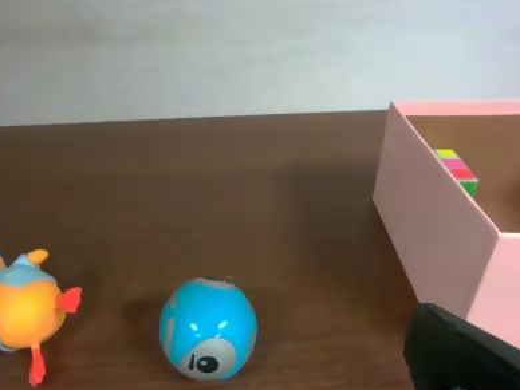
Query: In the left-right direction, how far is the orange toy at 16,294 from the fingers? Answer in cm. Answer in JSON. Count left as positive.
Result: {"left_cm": 11.8}
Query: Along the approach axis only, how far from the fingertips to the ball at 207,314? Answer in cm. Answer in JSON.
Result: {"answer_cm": 11.4}
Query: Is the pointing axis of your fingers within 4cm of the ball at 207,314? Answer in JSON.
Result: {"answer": false}
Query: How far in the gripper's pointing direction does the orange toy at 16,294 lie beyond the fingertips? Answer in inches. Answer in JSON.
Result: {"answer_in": 5.5}
